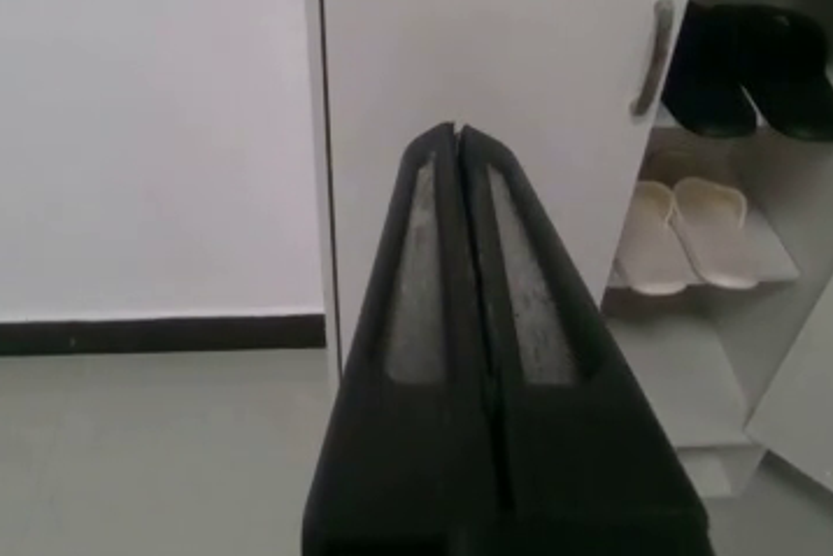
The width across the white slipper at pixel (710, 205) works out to 81 mm.
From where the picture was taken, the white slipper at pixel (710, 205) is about 961 mm away.
